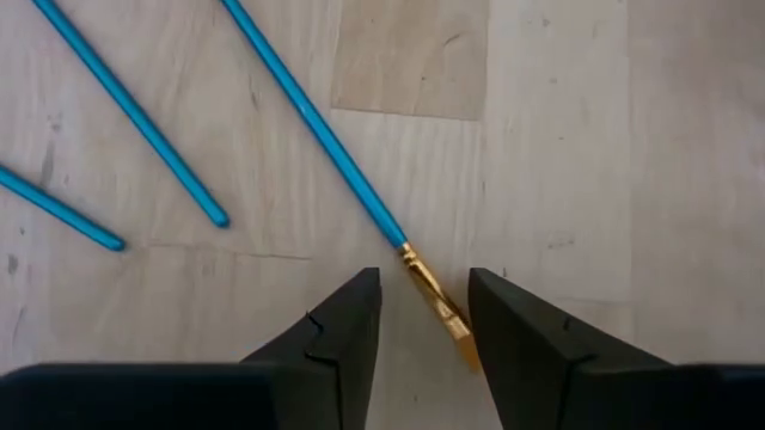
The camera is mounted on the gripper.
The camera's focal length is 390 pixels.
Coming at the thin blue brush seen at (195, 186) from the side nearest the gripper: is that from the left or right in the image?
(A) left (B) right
B
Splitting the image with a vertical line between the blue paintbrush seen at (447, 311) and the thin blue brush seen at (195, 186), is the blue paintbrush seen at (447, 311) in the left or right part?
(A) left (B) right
B
